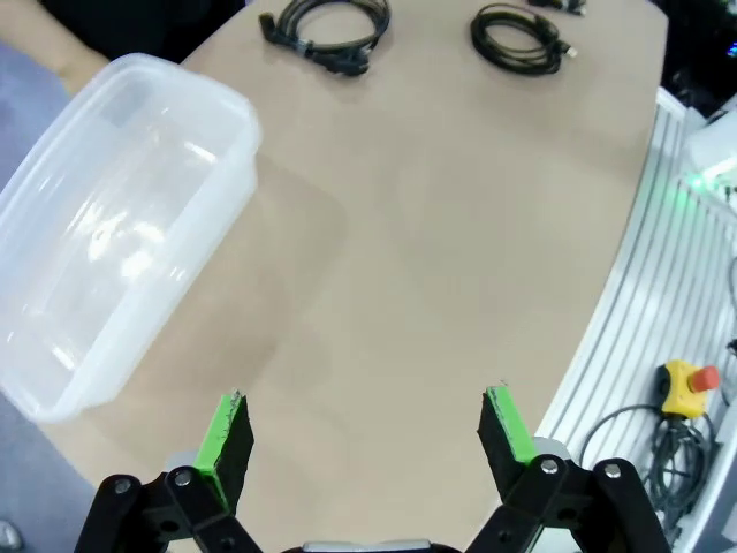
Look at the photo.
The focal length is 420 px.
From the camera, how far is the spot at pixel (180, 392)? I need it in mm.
roughly 370 mm
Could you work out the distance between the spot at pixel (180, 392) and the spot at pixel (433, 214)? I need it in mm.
roughly 314 mm
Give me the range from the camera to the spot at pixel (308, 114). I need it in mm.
roughly 453 mm
